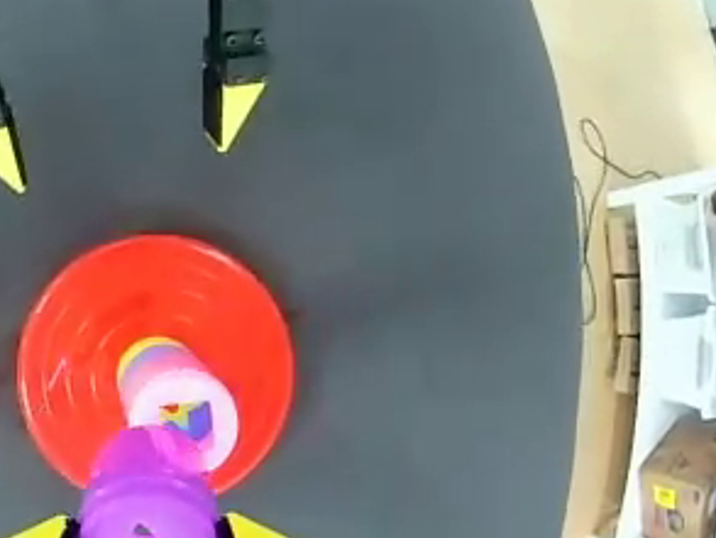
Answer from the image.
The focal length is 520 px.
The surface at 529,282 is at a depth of 41.5 cm.
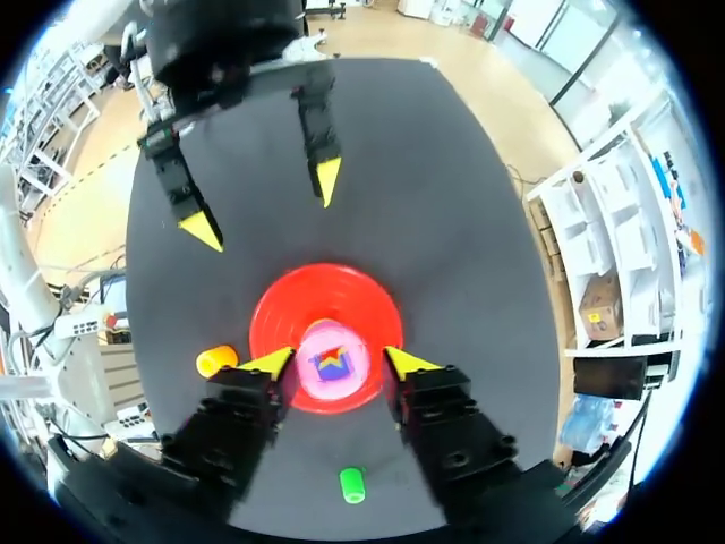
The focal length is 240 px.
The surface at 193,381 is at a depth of 24.0 cm.
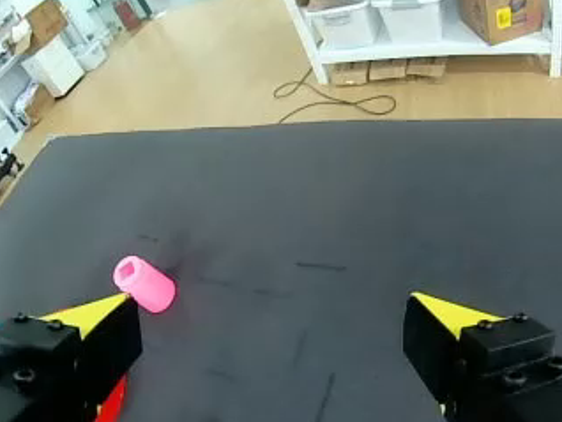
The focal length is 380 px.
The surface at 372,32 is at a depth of 141.3 cm.
